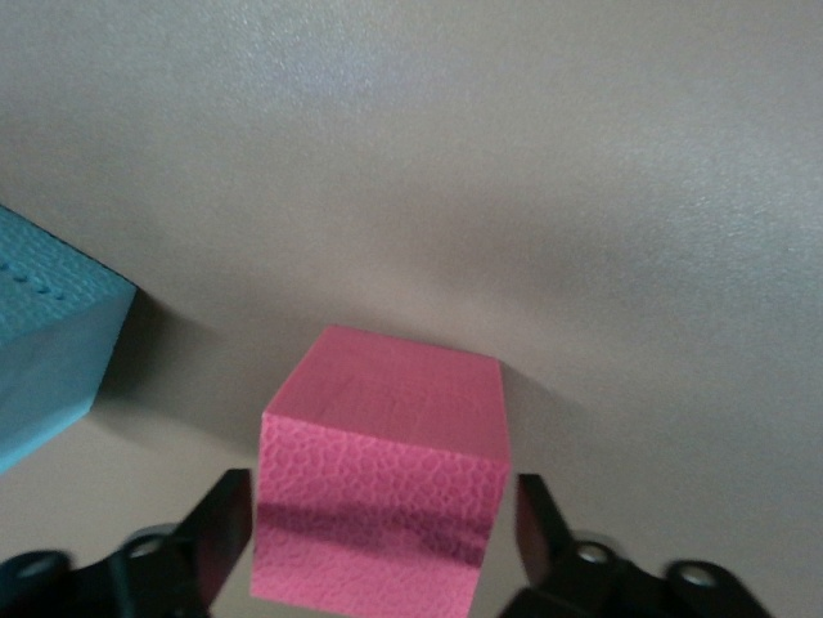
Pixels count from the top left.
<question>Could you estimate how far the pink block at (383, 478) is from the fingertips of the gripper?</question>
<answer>Measured at the fingertips, my distance to the pink block at (383, 478) is 4.9 cm.</answer>
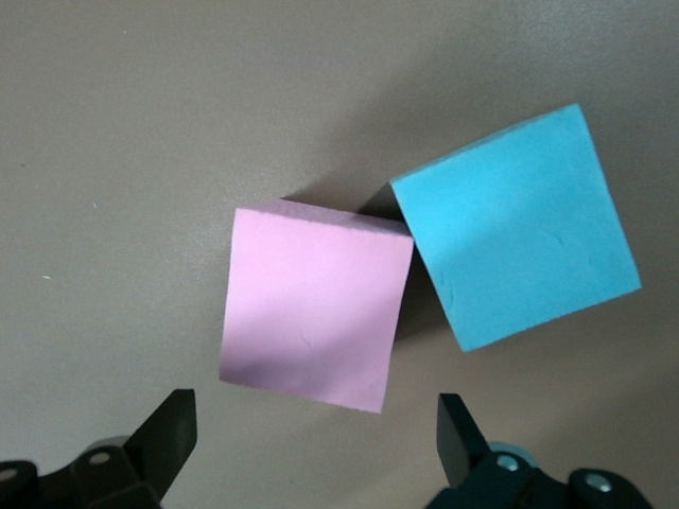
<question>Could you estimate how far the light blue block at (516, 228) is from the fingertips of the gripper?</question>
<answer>Measured at the fingertips, my distance to the light blue block at (516, 228) is 10.3 cm.</answer>
